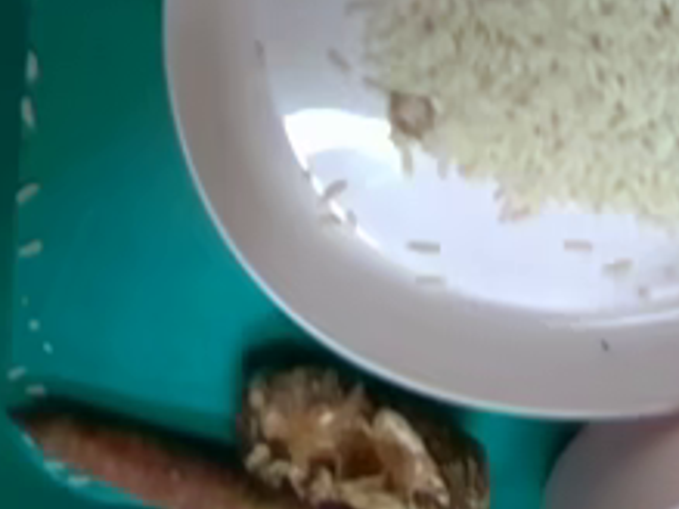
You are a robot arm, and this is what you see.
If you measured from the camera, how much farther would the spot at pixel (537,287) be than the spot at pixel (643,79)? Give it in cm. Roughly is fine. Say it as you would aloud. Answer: Four centimetres
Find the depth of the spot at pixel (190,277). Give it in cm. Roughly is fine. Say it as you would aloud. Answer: Twenty-three centimetres
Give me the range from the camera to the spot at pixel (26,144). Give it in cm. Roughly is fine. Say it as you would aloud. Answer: Twenty-one centimetres
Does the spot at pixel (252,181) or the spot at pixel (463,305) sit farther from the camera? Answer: The spot at pixel (463,305)
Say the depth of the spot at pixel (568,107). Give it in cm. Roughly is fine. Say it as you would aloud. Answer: Twenty centimetres
